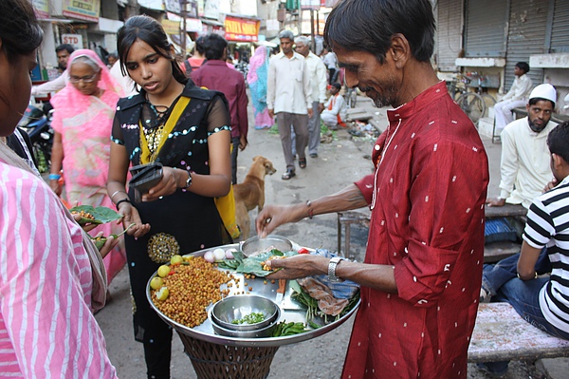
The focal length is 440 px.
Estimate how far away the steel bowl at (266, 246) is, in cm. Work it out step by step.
Edges: (239, 248), (291, 242)
Actual size ≈ 27.4 cm
Size in pixels = √((291 − 239)² + (248 − 242)²) = 52 px
Depth = focal length × actual size / size in pixels = 440 × 27.4 / 52 = 231.8 cm
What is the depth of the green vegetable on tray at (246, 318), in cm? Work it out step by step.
Edges: (231, 323), (264, 315)
Actual size ≈ 13.6 cm
Size in pixels = √((264 − 231)² + (323 − 315)²) = 34 px
Depth = focal length × actual size / size in pixels = 440 × 13.6 / 34 = 176.0 cm
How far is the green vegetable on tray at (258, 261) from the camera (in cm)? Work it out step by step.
Edges: (224, 259), (296, 254)
Actual size ≈ 34.3 cm
Size in pixels = √((296 − 224)² + (259 − 254)²) = 72 px
Depth = focal length × actual size / size in pixels = 440 × 34.3 / 72 = 209.6 cm
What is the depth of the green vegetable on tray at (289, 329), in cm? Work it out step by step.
Edges: (272, 332), (307, 329)
Actual size ≈ 13.4 cm
Size in pixels = √((307 − 272)² + (332 − 329)²) = 35 px
Depth = focal length × actual size / size in pixels = 440 × 13.4 / 35 = 168.5 cm
